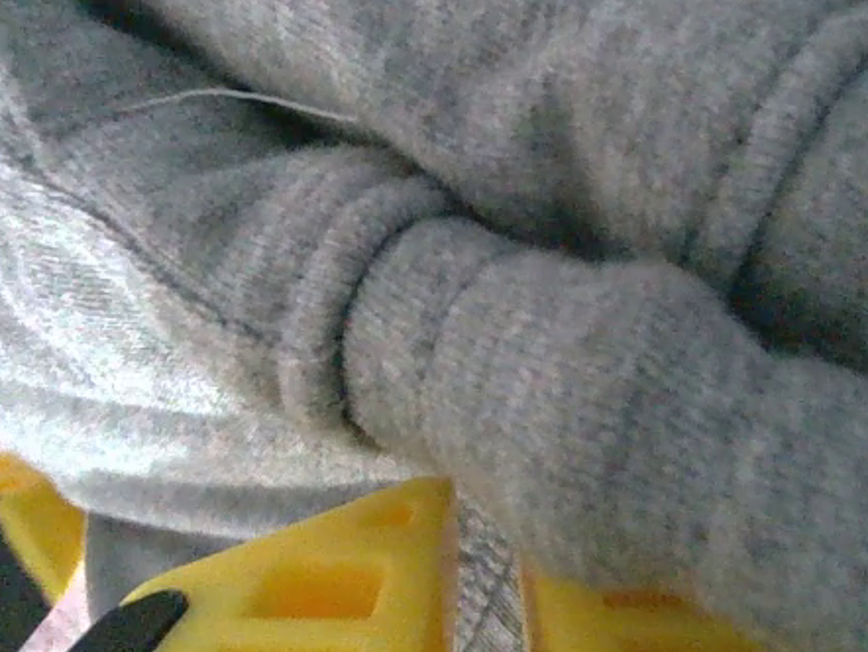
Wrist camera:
Would you say the cloth at <234, 315> is left or right of the gripper?
left
